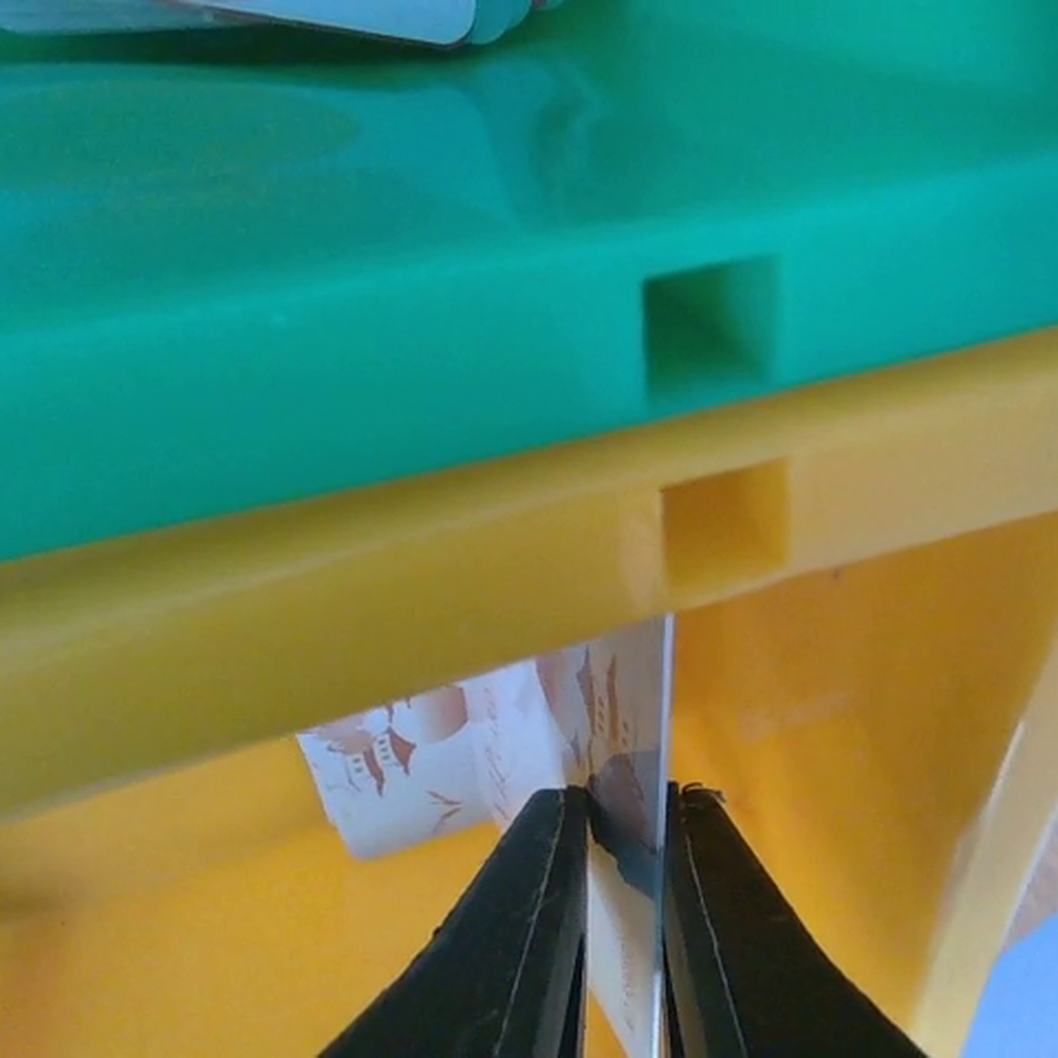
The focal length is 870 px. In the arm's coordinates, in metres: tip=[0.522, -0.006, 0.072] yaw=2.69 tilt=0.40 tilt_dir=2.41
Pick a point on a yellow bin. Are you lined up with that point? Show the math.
Yellow bin: at (71, 880)
Spot straight below the gripper: (621, 829)
Offset right in the image ≈ -0.075 m
Offset up in the image ≈ -0.047 m
Image right, in the arm's axes = (cos(yaw), sin(yaw)) = (cos(2.69), sin(2.69)) = (-0.900, 0.436)
Image up, in the arm's axes = (-sin(yaw), cos(yaw)) = (-0.436, -0.900)
Move = offset right × image right + offset up × image up = -0.075 × (-0.900, 0.436) + (-0.047) × (-0.436, -0.900) = (0.088, 0.010) m
New position = tip + move = (0.522, -0.006) + (0.088, 0.010) = (0.610, 0.004) m
Length of the move = √(0.088² + 0.010²) = 0.089 m
Lined up (within 0.02 m)? 0.089 ≥ 0.02, so no
